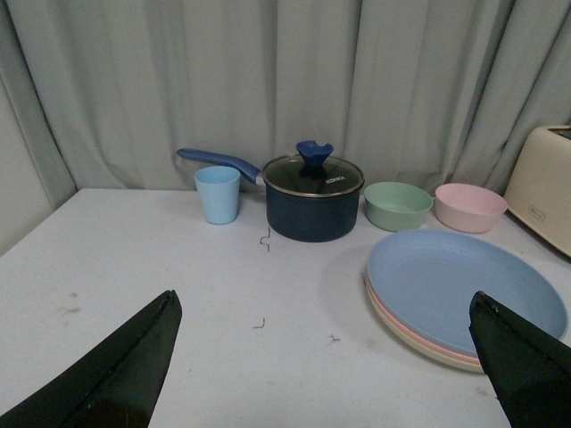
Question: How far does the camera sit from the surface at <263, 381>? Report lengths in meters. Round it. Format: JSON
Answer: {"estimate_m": 0.36}

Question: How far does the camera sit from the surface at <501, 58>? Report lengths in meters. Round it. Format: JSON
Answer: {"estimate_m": 0.56}

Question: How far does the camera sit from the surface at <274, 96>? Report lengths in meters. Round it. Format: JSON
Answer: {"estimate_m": 0.60}

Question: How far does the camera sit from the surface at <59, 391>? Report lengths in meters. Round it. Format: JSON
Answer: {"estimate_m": 0.06}

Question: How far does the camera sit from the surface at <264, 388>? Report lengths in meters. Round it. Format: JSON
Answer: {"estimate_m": 0.36}

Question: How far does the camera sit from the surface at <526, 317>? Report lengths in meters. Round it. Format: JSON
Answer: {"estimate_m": 0.42}

